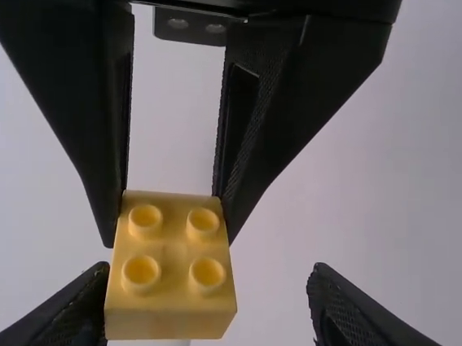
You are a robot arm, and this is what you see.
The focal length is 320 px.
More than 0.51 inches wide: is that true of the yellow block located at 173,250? yep
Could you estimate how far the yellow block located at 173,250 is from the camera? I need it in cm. 8.3
